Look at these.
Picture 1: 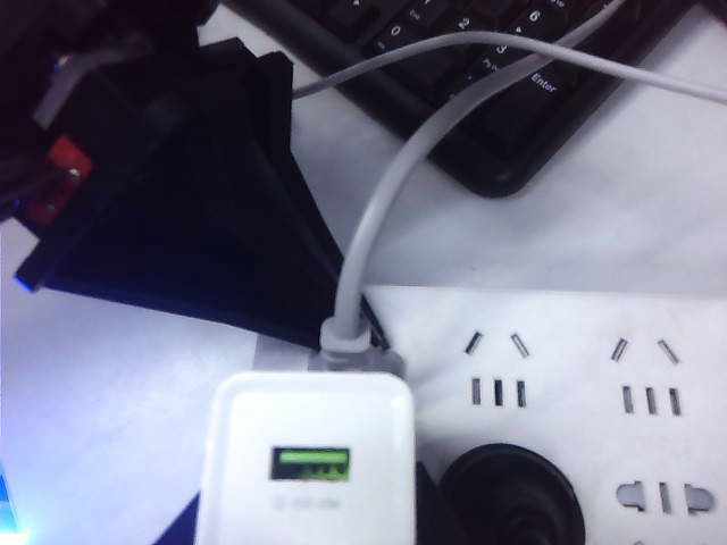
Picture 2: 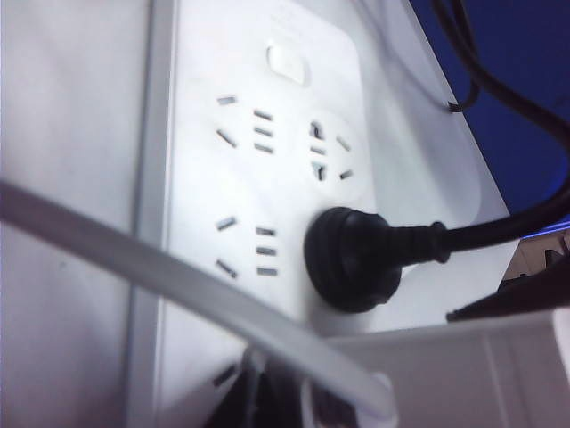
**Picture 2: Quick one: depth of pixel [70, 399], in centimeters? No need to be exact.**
Approx. 10 cm

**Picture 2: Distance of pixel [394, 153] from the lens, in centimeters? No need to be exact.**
Approx. 24 cm

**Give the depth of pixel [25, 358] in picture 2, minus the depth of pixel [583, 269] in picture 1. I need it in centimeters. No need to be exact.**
-10 cm

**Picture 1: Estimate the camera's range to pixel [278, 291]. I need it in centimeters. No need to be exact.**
Approx. 14 cm

